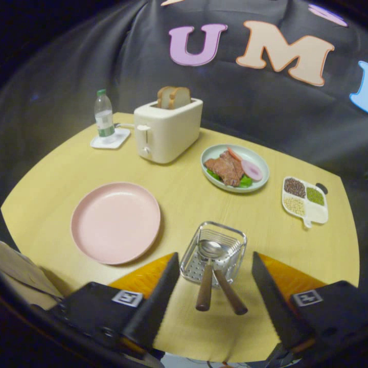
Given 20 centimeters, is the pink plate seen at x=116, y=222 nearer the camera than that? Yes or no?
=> no
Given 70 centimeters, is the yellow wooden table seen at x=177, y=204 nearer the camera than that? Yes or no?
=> yes
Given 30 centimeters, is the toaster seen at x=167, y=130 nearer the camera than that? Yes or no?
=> no
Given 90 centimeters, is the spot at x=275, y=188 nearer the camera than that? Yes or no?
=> yes
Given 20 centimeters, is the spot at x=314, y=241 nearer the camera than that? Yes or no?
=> no
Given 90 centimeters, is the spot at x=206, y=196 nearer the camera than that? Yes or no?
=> yes
